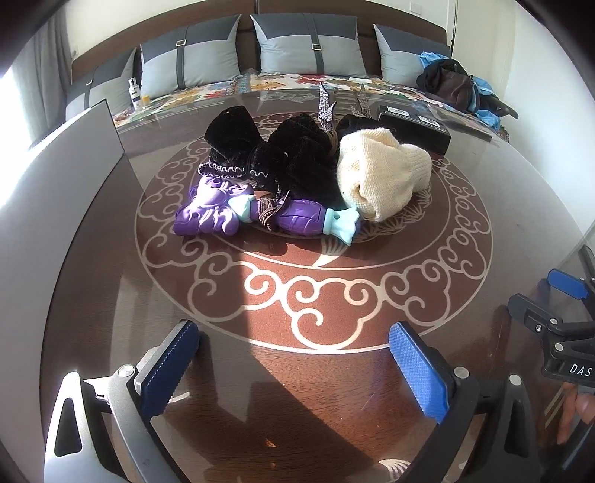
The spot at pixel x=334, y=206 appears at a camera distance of 14.6 centimeters.
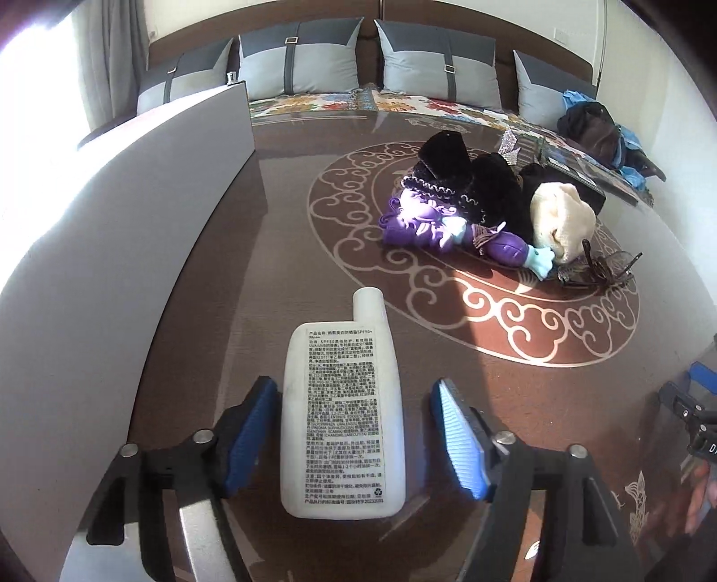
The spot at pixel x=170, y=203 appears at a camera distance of 14.7 centimeters.
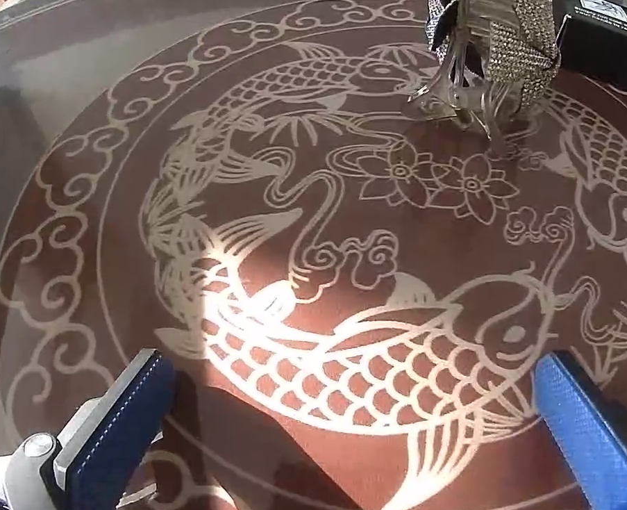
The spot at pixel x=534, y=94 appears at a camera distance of 13.5 centimeters.
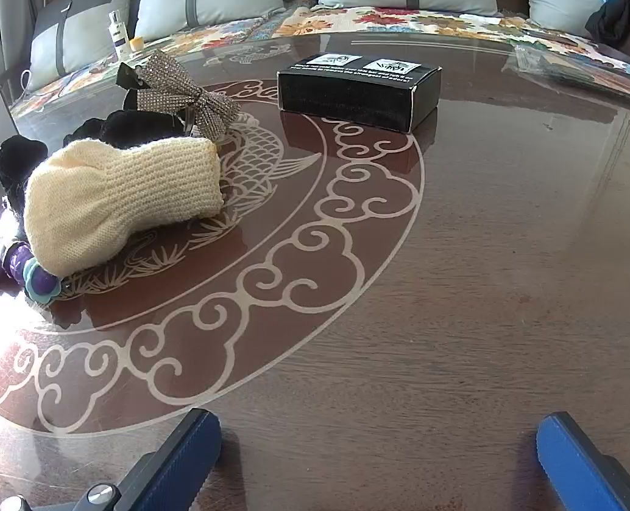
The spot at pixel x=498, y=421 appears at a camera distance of 10.1 centimeters.
